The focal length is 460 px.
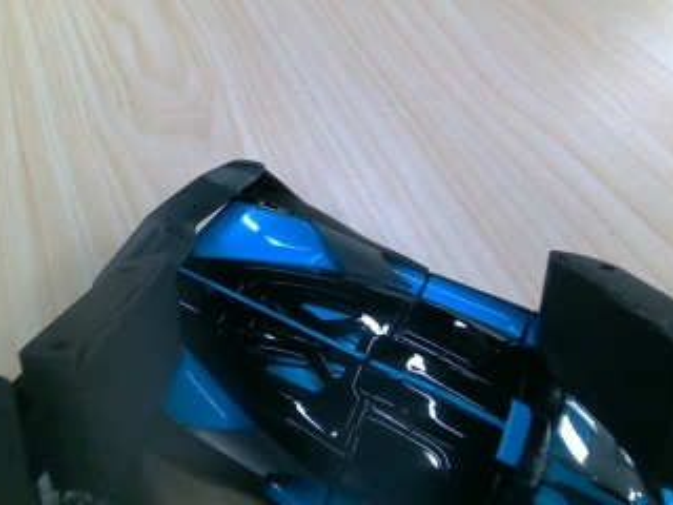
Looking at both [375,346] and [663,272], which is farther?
[663,272]

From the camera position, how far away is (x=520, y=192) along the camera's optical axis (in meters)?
0.153

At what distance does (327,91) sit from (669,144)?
0.404 ft

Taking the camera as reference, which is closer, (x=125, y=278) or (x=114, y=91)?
(x=125, y=278)

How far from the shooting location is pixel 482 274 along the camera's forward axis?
5.42 inches

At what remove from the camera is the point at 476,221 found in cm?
14.7

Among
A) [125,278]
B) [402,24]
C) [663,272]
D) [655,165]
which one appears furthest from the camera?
[402,24]

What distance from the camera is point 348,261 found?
10.7 cm

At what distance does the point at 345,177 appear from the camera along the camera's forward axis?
155mm

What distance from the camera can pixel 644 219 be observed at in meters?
0.148

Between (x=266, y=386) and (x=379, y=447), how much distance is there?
0.99 inches

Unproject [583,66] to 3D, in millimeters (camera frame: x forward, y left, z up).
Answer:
(183, -97, 74)

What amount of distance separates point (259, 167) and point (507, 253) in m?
0.080

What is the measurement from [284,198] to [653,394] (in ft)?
0.270

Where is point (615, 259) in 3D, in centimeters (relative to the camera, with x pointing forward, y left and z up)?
(14.1, -8.4, -0.2)

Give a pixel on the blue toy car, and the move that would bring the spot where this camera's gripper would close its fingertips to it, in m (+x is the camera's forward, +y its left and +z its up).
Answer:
[348,348], offset (-0.021, 0.002, -0.013)

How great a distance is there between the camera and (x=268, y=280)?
104 mm

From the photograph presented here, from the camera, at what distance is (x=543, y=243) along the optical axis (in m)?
0.143
